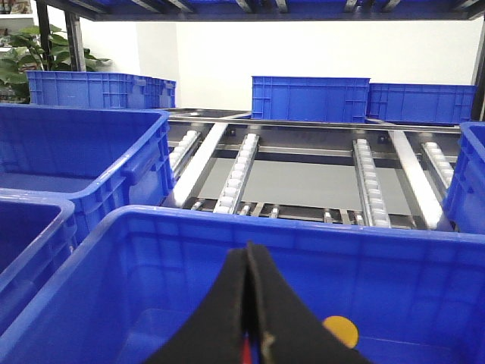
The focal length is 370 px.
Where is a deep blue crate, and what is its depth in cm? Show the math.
Position in the image: (312, 98)
Endpoints: (253, 98), (367, 100)
Span in the image = √((367 − 253)² + (100 − 98)²) = 114 px
Actual span ≈ 42.9 cm
Distance = focal length × actual span / span in the image = 370 × 42.9 / 114 = 139.2 cm
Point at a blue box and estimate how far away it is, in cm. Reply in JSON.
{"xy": [86, 90], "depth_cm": 154.6}
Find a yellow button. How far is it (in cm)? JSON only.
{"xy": [341, 326], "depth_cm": 38.8}
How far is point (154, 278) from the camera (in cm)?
48.1
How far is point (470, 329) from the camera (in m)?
0.415
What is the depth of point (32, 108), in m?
0.779
